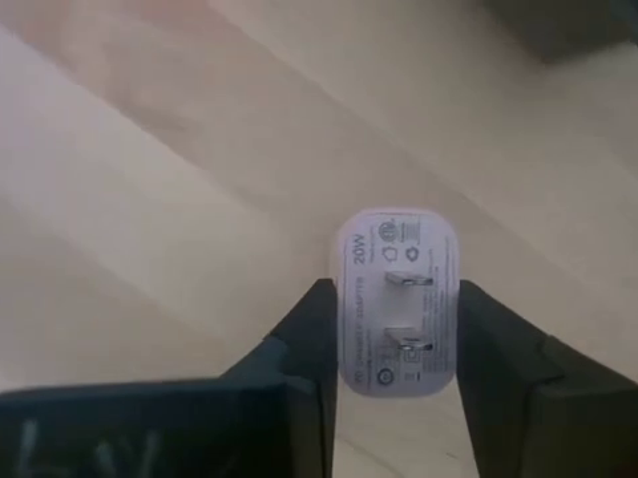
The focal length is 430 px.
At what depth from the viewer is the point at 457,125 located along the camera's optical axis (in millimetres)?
149

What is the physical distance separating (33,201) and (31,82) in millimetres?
40

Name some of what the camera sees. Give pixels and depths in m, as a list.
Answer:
- small pinkish-white plug adapter [396,299]: 0.096 m

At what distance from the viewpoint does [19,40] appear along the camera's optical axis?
0.15m

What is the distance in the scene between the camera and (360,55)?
0.15 meters

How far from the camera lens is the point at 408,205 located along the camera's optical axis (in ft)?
0.49

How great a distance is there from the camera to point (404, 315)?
96 millimetres

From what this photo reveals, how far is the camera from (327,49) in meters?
0.15

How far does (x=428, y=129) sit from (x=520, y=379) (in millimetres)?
107

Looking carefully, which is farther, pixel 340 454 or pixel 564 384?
pixel 340 454

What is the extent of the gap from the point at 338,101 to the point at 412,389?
3.91 inches

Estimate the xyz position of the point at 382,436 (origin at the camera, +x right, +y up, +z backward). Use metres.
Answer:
(0.022, -0.067, -0.147)

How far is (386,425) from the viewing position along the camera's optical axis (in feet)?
0.48

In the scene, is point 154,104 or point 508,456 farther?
point 154,104

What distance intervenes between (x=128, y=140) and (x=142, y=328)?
63mm

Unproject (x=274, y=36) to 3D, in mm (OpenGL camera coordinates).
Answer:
(-15, 70, -151)

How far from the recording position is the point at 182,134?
150mm
